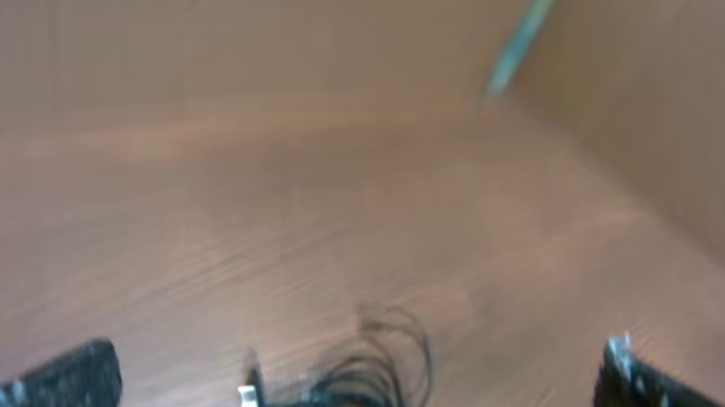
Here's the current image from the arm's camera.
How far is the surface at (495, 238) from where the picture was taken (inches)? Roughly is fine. I'd say 28in.
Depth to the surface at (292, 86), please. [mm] 771mm from the camera.
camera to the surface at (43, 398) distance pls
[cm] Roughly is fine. 7cm or so.
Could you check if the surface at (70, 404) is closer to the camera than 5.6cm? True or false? false
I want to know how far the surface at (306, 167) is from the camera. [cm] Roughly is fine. It's roughly 69cm from the lens.
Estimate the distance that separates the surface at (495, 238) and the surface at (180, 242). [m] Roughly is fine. Roughly 0.42m.
